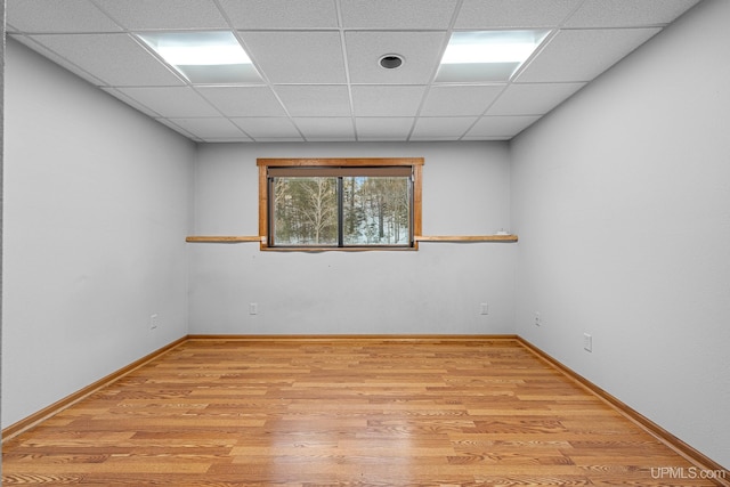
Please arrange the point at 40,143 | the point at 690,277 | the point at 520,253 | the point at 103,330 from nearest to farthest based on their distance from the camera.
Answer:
1. the point at 690,277
2. the point at 40,143
3. the point at 103,330
4. the point at 520,253

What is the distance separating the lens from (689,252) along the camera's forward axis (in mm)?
2184

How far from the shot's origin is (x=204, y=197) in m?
4.66

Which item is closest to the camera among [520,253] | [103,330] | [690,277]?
[690,277]

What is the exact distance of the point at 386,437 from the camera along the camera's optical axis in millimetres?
2385

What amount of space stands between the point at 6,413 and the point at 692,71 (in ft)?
14.6

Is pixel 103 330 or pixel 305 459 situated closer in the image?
pixel 305 459

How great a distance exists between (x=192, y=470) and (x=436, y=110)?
3.21 meters

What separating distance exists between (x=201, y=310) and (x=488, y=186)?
365 centimetres

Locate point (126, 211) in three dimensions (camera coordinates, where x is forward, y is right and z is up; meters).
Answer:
(3.44, -2.09, 0.28)

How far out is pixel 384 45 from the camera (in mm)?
2441

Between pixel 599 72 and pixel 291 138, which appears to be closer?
pixel 599 72

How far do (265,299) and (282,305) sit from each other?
0.69ft

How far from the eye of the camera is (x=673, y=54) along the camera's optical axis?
2271mm

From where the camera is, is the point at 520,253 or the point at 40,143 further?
the point at 520,253

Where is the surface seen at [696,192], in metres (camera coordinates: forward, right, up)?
(2.15, 1.81, 0.28)

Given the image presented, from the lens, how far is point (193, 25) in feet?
7.47

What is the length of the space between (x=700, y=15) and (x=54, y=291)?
4.26 meters

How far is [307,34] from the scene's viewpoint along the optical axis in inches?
92.3

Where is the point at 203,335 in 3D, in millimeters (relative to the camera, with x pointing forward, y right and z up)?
(4543, -1862, -1066)

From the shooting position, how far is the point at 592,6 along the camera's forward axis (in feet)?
6.92

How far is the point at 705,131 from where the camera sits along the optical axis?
6.89 feet

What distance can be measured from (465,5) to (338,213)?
9.48 feet
